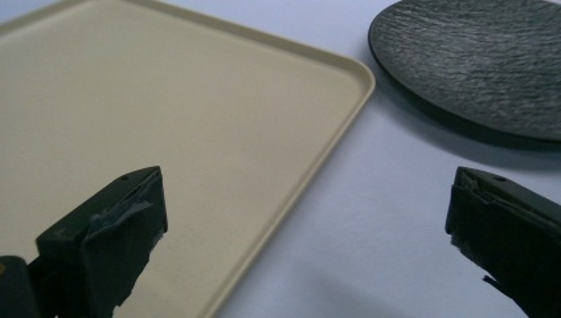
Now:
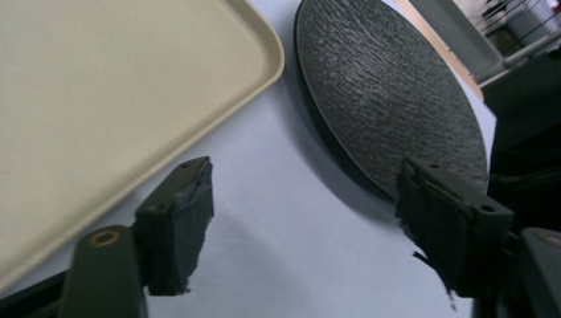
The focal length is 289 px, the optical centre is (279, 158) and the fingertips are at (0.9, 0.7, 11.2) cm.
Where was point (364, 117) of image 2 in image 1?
[470, 87]
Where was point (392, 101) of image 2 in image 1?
[497, 63]
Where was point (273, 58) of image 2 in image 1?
[363, 78]
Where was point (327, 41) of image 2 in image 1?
[404, 47]
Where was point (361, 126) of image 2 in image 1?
[470, 95]
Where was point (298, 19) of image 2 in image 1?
[371, 43]
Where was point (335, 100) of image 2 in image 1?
[432, 85]
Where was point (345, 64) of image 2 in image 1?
[430, 55]
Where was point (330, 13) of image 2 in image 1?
[397, 27]
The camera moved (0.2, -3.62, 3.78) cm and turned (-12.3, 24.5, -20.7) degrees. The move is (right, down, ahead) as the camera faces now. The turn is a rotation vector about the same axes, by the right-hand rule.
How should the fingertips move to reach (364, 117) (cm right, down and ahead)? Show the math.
In image 1: (470, 87)
Lens distortion: small
Without the rotation = (470, 87) rotated by (12.3, -24.5, 20.7) degrees = (352, 81)
Disparity in y = 81 - 117 = -36 px
Pixels from centre = 81 - 158 = -77 px
Depth = (focal length · move down - pixels from centre · move ahead) / disparity = (289 · (-3.62) - (-77) · 3.78) / (-36) = (-1046.18 - (-291.06)) / (-36) = -755.12 / (-36) = 21.0 cm
Right of the camera = (x - centre x) · depth / focal length = (364 - 279) · 21.0 / 289 = 6.2 cm
Down from the camera = (y - centre y) · depth / focal length = (117 - 158) · 21.0 / 289 = -3.0 cm
Offset = (right, down, depth) - fingertips = (6.2, -3.0, 21.0) - (0.9, 0.7, 11.2) = (5.3, -3.7, 9.8) cm
Between the fingers? no
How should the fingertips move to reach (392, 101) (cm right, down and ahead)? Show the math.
In image 1: (497, 63)
Lens distortion: small
Without the rotation = (497, 63) rotated by (12.3, -24.5, 20.7) degrees = (377, 71)
Disparity in y = 71 - 101 = -30 px
Pixels from centre = 71 - 158 = -87 px
Depth = (focal length · move down - pixels from centre · move ahead) / disparity = (289 · (-3.62) - (-87) · 3.78) / (-30) = (-1046.18 - (-328.86)) / (-30) = -717.32 / (-30) = 23.9 cm
Right of the camera = (x - centre x) · depth / focal length = (392 - 279) · 23.9 / 289 = 9.3 cm
Down from the camera = (y - centre y) · depth / focal length = (101 - 158) · 23.9 / 289 = -4.7 cm
Offset = (right, down, depth) - fingertips = (9.3, -4.7, 23.9) - (0.9, 0.7, 11.2) = (8.4, -5.4, 12.7) cm
Between the fingers? no
